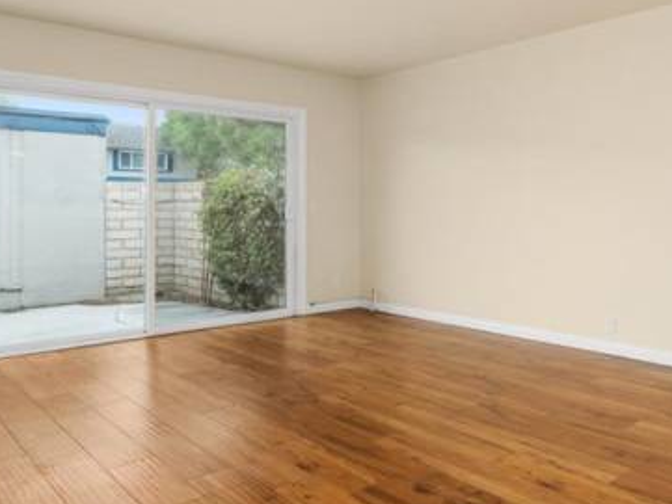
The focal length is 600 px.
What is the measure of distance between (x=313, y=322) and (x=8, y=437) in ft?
10.0

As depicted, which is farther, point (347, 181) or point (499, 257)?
point (347, 181)

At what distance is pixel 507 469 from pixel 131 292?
4.11 meters

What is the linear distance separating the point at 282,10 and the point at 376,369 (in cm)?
272

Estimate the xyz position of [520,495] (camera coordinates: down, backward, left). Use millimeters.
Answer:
(950, -2295, -727)

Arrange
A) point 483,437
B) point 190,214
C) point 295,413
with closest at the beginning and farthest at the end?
point 483,437
point 295,413
point 190,214

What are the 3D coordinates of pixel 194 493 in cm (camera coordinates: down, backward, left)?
(94, -262, 50)

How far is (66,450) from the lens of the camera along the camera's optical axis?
3237 mm

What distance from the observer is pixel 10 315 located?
17.8ft

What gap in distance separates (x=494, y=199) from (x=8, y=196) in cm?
384

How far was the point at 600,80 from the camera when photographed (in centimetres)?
427

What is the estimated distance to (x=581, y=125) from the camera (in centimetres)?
442

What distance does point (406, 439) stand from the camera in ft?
9.74

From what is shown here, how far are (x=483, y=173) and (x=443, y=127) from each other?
71 cm

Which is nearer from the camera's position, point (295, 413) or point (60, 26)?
point (295, 413)

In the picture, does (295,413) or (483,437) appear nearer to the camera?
(483,437)

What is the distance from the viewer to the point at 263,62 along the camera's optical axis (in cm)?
623

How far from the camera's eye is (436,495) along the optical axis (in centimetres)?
237

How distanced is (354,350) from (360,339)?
412mm

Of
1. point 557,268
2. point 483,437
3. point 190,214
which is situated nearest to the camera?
point 483,437

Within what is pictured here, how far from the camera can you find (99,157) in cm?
564

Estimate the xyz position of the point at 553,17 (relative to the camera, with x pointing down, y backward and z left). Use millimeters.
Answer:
(-1800, -4261, -1661)

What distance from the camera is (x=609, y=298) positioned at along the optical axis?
4269 millimetres
